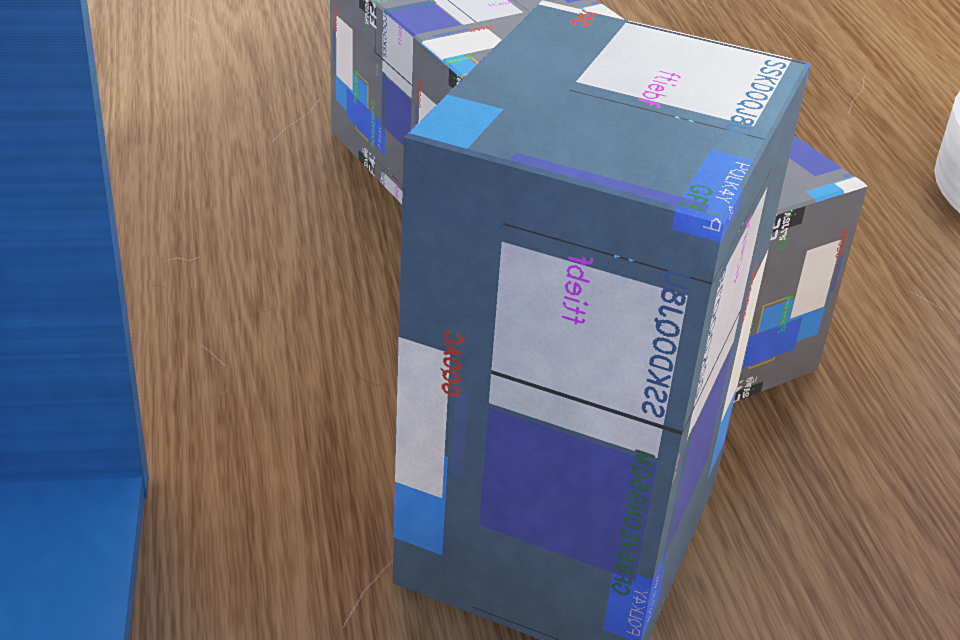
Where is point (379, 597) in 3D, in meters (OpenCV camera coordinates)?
(-0.025, 0.070, 0.337)

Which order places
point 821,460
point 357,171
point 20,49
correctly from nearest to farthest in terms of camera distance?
1. point 20,49
2. point 821,460
3. point 357,171

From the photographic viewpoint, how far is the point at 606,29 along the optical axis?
0.995 ft

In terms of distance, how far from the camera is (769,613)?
340 mm

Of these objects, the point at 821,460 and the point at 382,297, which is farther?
the point at 382,297

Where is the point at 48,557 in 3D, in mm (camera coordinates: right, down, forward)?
(-106, 59, 331)

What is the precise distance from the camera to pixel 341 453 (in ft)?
1.239

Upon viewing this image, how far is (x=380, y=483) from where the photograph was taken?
0.369m

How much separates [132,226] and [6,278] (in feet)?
0.497

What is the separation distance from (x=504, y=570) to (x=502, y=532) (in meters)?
0.012

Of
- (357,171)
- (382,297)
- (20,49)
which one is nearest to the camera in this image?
(20,49)

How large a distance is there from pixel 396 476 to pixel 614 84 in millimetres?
105

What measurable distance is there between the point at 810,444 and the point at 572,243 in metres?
0.163

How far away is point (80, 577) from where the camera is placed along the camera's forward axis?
1.070 feet

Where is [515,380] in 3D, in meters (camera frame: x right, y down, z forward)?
(0.008, 0.013, 0.285)

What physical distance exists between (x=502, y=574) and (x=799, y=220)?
13.1 cm

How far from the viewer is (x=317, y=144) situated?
512 millimetres

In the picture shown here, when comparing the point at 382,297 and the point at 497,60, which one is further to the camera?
the point at 382,297

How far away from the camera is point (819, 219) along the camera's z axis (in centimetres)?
37.4

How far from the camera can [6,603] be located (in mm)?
319

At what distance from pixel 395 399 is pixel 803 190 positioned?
132mm

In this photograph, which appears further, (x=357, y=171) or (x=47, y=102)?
(x=357, y=171)

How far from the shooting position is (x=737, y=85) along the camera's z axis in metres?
0.285
